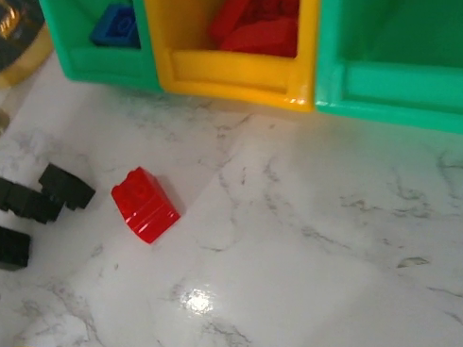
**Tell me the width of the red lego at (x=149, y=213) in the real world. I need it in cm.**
3.4

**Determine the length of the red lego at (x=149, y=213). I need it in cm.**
4.9

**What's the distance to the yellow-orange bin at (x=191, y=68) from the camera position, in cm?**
25.1

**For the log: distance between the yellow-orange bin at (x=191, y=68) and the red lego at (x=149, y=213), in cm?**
10.3

